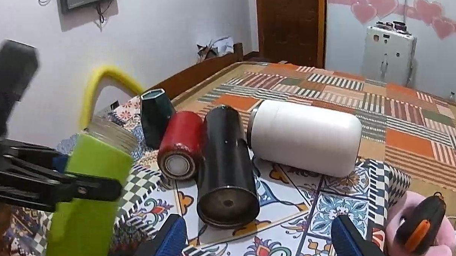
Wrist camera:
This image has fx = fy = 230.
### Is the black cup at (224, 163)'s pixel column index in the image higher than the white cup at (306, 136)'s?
no

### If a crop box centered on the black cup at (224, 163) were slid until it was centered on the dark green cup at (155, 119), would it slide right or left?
left

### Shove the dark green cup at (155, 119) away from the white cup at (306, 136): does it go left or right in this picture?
left

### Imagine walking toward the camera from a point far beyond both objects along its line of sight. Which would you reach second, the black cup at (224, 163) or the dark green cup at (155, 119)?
the black cup

